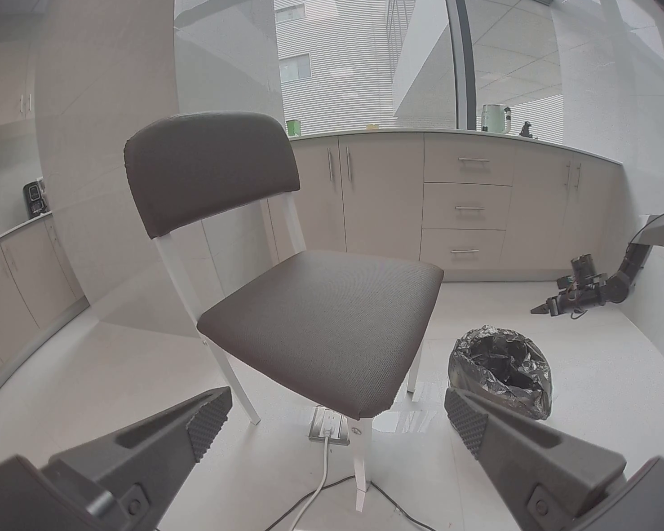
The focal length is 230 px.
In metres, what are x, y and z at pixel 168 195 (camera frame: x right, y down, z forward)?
(-0.269, -0.118, 0.330)

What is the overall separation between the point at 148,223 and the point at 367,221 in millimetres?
931

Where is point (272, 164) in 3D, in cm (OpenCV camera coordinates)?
(-13.8, -23.8, 51.8)

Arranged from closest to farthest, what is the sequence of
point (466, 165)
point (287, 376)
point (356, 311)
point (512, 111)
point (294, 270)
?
point (287, 376) < point (356, 311) < point (294, 270) < point (466, 165) < point (512, 111)

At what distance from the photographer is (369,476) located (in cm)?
41.3

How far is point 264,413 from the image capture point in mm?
631

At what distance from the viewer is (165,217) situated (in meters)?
0.330

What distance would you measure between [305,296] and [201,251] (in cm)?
52.9

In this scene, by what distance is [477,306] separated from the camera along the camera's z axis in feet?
3.352

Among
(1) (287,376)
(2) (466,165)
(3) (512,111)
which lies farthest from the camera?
(3) (512,111)

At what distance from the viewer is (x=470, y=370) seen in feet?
1.404

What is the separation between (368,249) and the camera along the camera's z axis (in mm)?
1186

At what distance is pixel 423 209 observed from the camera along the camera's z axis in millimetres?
1042

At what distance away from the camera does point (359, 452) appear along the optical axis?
29.3cm

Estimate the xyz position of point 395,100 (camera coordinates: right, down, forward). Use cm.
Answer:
(39.7, -105.5, 128.8)

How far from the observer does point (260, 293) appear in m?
0.441

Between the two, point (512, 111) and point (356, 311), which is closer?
point (356, 311)

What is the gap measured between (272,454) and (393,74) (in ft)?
6.381

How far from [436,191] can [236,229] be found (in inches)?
35.06

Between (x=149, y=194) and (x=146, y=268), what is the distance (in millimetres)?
730

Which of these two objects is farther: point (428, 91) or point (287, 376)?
point (428, 91)

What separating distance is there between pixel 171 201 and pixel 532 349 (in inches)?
33.04

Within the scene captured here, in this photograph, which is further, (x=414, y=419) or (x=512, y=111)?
(x=512, y=111)
